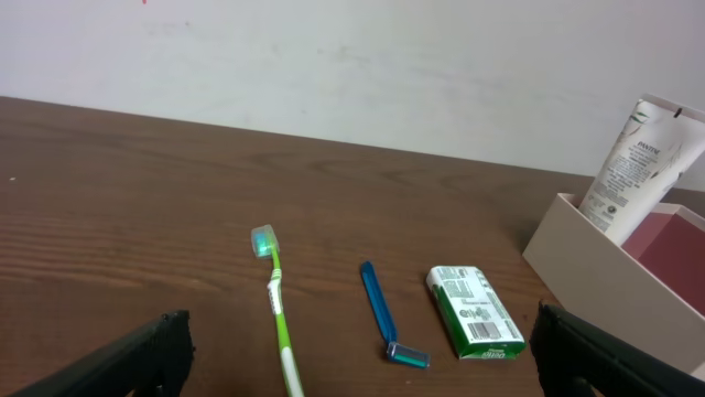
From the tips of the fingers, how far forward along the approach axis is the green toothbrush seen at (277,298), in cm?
Approximately 16.0 cm.
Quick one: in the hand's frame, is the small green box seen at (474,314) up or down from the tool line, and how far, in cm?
It's 14.8 cm down.
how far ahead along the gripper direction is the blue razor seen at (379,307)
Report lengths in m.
0.171 m ahead.
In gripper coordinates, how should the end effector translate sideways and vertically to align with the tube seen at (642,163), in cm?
Move 25.6 cm right and 3.8 cm down.
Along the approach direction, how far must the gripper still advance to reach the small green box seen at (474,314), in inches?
Around 6.2 in to go.
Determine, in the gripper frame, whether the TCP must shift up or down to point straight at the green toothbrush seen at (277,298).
Go down.
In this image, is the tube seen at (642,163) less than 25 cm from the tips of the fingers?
No.
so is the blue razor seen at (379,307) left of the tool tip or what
No.
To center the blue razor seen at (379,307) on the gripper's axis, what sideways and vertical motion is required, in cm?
You'd move 2.2 cm right and 15.1 cm down.
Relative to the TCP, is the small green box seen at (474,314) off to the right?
Yes.
